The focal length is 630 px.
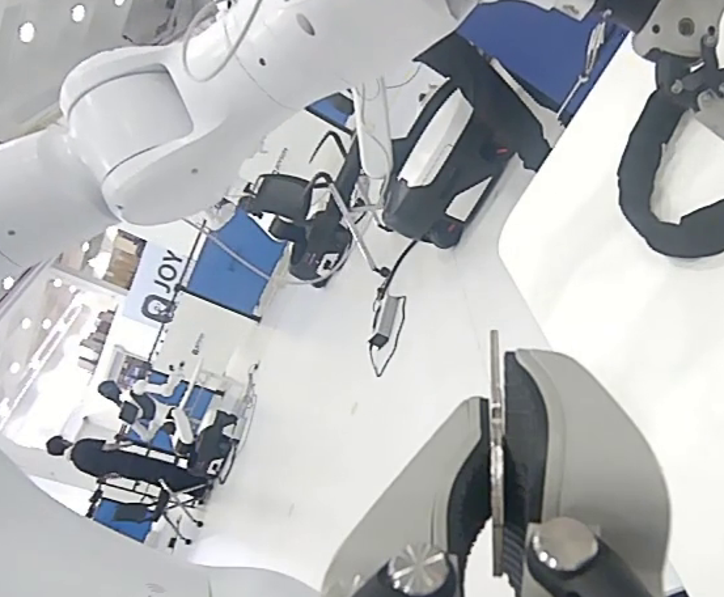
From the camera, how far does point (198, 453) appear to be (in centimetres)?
421.5

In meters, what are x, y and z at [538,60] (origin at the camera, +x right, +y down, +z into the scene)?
(0.361, -0.471, 1.294)

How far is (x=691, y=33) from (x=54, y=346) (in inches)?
227.25

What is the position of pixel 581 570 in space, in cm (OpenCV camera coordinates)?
(2.9, 3.6, 7.6)

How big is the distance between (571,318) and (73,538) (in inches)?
17.13

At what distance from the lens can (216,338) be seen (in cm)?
480.3

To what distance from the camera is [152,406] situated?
14.565 feet

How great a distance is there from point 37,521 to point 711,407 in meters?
0.443

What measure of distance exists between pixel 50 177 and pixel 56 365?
212.00 inches

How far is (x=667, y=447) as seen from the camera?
1.295 ft

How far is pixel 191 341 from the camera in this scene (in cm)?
479.9

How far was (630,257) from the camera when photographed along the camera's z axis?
53.5 cm

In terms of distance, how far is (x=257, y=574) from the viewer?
458mm

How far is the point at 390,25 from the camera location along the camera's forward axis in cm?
45.4

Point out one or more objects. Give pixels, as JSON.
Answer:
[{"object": "thin metal key", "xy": [496, 389]}]
